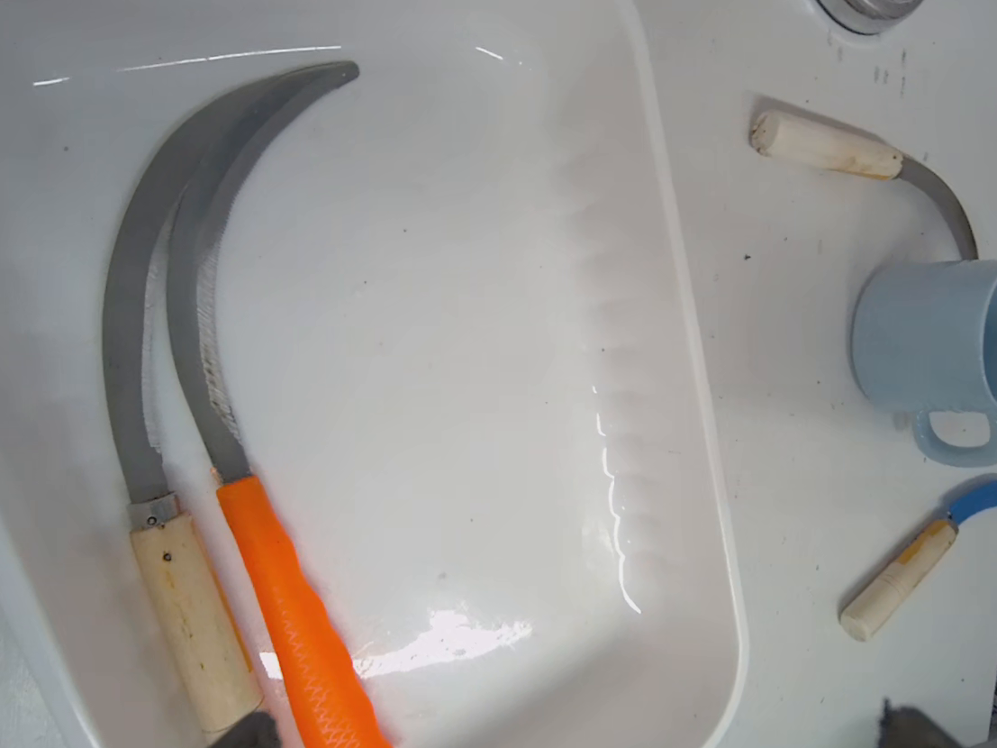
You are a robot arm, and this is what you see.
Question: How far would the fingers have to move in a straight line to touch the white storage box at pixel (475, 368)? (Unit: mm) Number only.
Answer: 213

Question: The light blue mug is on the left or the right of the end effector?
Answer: right

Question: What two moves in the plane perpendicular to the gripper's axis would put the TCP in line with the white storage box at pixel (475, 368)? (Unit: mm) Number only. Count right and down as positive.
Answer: [-33, 41]

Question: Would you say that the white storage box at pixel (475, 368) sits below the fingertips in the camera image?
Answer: no

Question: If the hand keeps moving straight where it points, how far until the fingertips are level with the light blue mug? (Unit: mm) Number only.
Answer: 288

